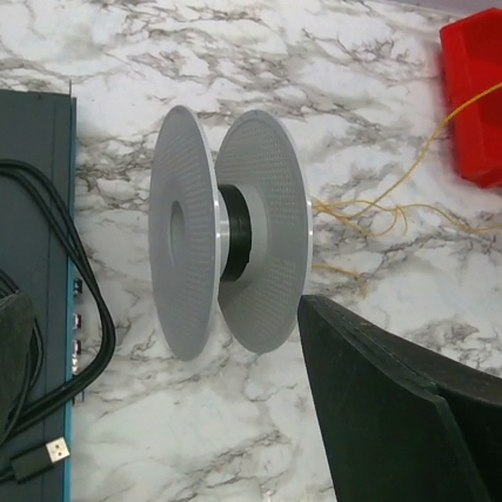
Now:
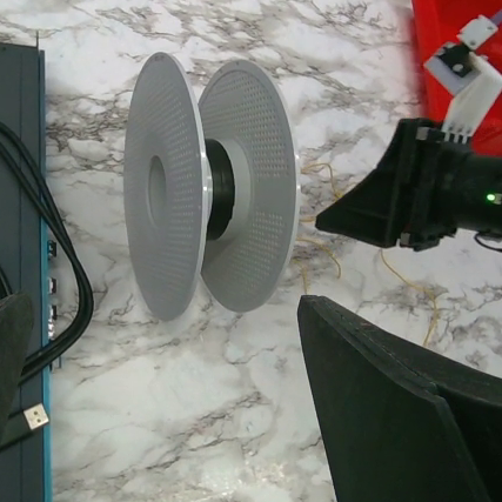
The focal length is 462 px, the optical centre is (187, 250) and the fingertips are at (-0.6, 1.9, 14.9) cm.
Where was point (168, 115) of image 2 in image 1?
[187, 164]
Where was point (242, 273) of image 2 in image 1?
[261, 313]
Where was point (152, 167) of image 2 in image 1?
[173, 211]
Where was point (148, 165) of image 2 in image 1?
[169, 209]
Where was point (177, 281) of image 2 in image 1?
[195, 319]
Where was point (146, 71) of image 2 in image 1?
[167, 121]
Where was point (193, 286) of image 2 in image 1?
[210, 323]
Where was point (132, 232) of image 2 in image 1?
[154, 270]
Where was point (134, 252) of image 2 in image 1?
[156, 289]
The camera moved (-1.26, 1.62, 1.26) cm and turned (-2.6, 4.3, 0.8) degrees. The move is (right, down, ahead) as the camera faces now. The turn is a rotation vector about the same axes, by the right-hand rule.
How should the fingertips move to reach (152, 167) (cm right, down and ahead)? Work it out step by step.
Same point in image 1: (173, 211)
Lens distortion: small
Corrected for the turn = (173, 211) rotated by (2.6, -4.3, -0.8) degrees = (137, 190)
Shift in y = 190 − 167 = 23 px
Pixels from centre = 190 − 250 = -60 px
Depth = (focal length × move down − pixels from centre × move ahead) / shift = (462 × 1.62 − (-60) × 1.26) / 23 = (748.44 − (-75.6)) / 23 = 824.04 / 23 = 35.8 cm
Right of the camera = (x − centre x) × depth / focal length = (152 − 187) × 35.8 / 462 = -2.7 cm
Down from the camera = (y − centre y) × depth / focal length = (167 − 250) × 35.8 / 462 = -6.4 cm
Offset = (right, down, depth) − fingertips = (-2.7, -6.4, 35.8) − (-0.6, 1.9, 14.9) = (-2.1, -8.3, 20.9) cm
Would closing now pinch that exact spot? no
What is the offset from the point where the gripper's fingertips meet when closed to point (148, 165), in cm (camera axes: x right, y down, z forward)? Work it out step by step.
Same point in image 1: (169, 209)
Lens distortion: small
Corrected for the turn = (169, 209) rotated by (2.6, -4.3, -0.8) degrees = (133, 188)
Shift in y = 188 − 165 = 23 px
Pixels from centre = 188 − 250 = -62 px
Depth = (focal length × move down − pixels from centre × move ahead) / shift = (462 × 1.62 − (-62) × 1.26) / 23 = (748.44 − (-78.12)) / 23 = 826.56 / 23 = 35.9 cm
Right of the camera = (x − centre x) × depth / focal length = (148 − 187) × 35.9 / 462 = -3.0 cm
Down from the camera = (y − centre y) × depth / focal length = (165 − 250) × 35.9 / 462 = -6.6 cm
Offset = (right, down, depth) − fingertips = (-3.0, -6.6, 35.9) − (-0.6, 1.9, 14.9) = (-2.4, -8.5, 21.0) cm
Would closing now pinch that exact spot? no
